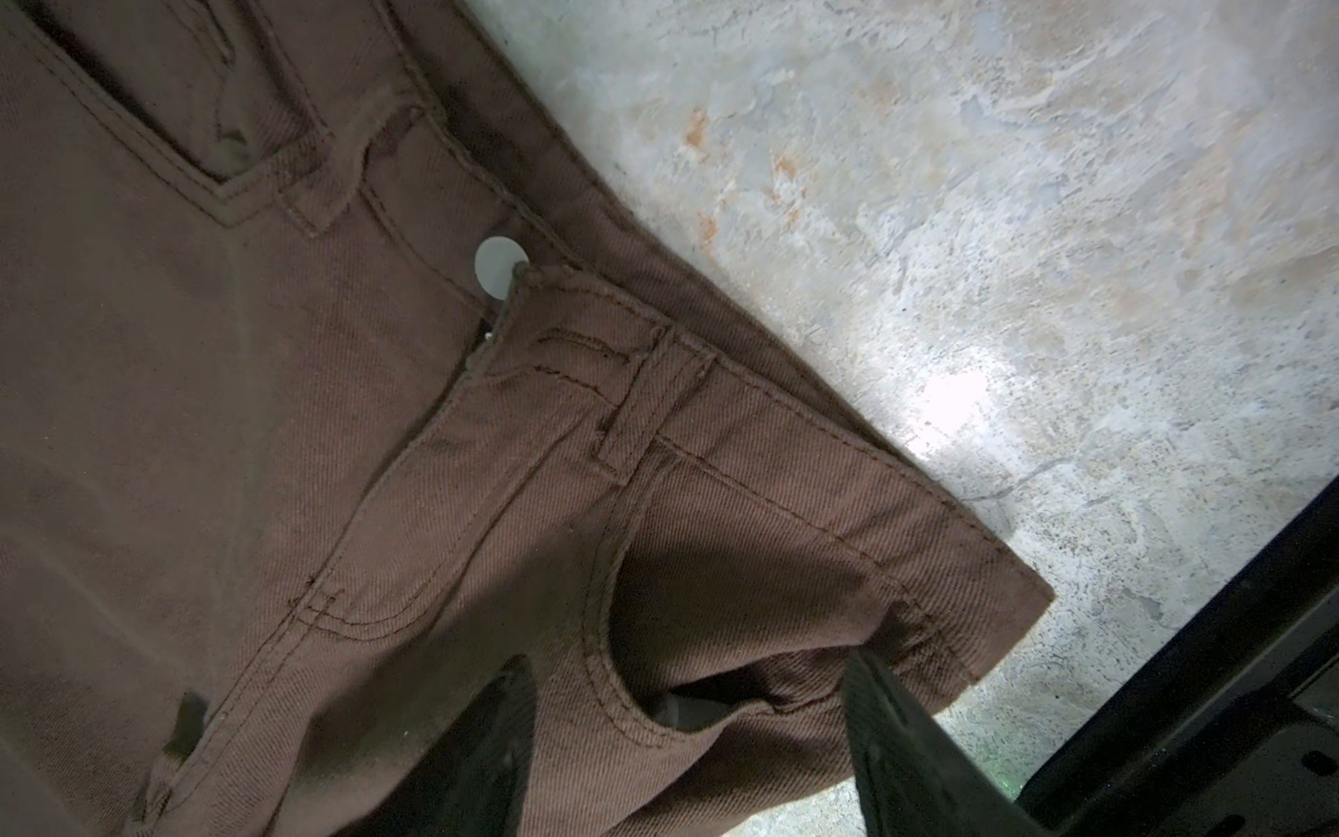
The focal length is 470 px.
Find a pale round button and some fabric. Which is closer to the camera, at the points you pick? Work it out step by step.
Pale round button: pixel (499, 254), depth ≈ 14.3 cm
Fabric: pixel (351, 483), depth ≈ 16.7 cm
Depths: 14.3 < 16.7
Closer to the camera: pale round button
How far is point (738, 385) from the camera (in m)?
0.144
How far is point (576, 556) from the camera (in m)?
0.160
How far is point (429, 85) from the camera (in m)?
0.138
